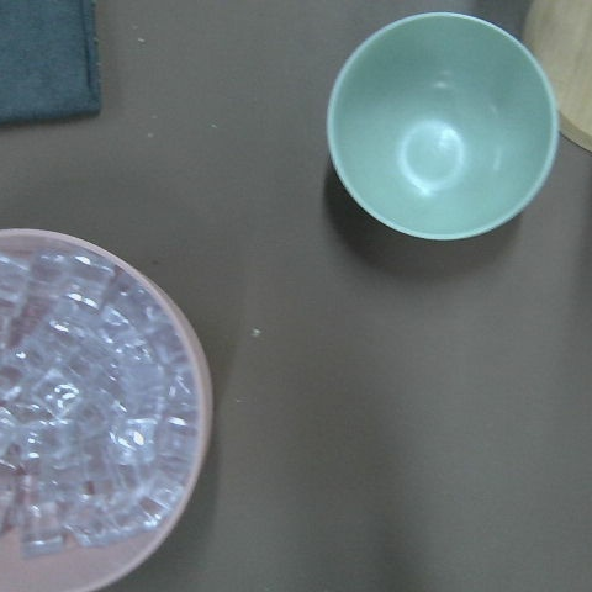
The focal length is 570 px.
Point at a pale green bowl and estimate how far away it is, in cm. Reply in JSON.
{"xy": [443, 110], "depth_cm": 38.1}
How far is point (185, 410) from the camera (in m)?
0.320
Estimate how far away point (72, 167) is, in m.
0.406
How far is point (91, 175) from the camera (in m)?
0.405
